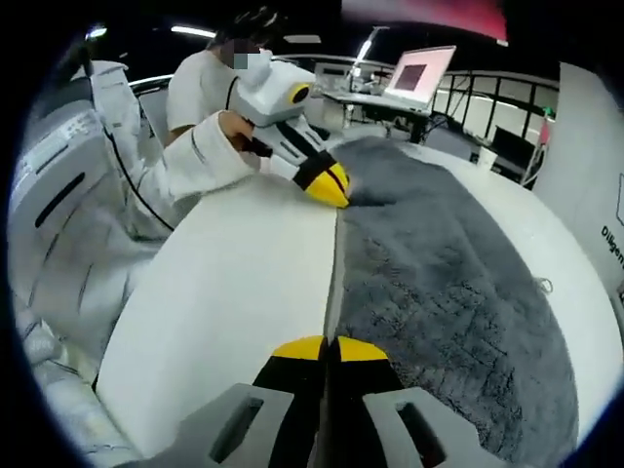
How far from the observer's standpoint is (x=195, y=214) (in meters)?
0.213

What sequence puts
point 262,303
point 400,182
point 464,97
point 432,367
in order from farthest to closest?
point 464,97 > point 400,182 > point 262,303 > point 432,367

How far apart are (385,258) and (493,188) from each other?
532 millimetres

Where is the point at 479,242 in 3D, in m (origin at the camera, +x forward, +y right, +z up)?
(0.211, 0.198, 0.000)

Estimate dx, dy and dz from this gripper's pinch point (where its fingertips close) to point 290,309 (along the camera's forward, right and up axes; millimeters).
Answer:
(12, -35, 8)

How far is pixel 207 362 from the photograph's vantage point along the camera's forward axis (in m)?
0.100

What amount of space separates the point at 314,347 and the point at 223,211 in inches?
7.58

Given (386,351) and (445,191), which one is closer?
(386,351)

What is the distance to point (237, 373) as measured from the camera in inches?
3.91

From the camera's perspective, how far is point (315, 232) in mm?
205

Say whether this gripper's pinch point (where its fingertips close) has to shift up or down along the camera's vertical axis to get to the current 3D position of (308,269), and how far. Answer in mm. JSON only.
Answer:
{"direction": "up", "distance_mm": 33}

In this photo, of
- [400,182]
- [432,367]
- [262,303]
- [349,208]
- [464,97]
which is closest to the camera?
[432,367]

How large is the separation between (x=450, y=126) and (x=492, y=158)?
2.495 meters

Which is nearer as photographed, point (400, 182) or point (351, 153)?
point (400, 182)

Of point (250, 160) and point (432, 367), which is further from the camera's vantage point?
point (250, 160)

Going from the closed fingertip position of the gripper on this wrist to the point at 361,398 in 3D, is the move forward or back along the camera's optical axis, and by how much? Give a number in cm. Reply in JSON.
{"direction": "back", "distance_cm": 7.3}

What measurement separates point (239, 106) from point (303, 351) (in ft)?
0.752

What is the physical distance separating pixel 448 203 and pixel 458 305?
0.641 ft

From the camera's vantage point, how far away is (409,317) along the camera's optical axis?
0.424 feet

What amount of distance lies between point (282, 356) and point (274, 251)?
0.361 feet

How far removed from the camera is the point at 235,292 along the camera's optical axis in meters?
0.144

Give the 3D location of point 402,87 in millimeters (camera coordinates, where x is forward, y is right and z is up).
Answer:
(531, 271, 541)

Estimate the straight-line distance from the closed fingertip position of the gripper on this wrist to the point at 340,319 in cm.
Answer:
0.5

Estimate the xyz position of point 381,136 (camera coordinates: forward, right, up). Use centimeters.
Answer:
(50.9, 16.0, 29.5)

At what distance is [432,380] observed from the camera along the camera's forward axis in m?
0.094

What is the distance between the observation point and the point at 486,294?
5.40 inches

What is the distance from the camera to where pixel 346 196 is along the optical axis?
237mm
